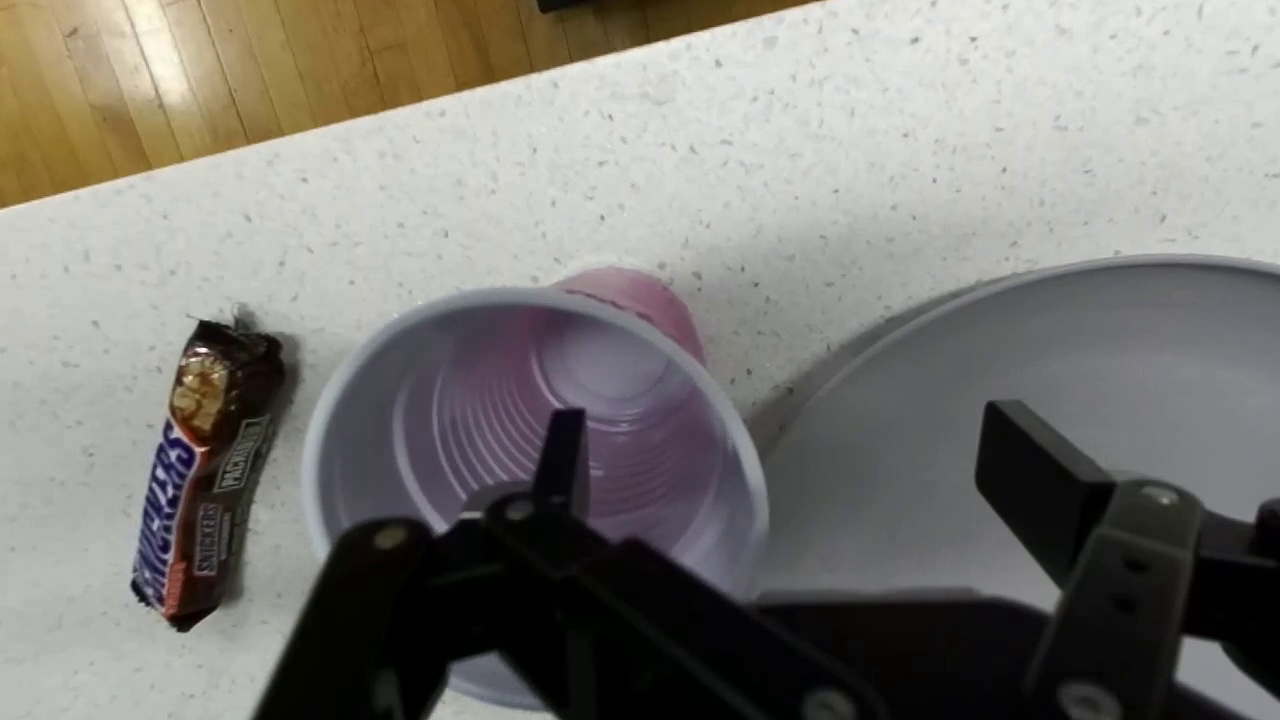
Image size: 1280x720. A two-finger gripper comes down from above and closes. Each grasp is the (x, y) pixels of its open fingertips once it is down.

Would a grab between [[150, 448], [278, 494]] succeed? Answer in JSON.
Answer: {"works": true}

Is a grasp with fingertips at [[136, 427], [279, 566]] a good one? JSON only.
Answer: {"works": true}

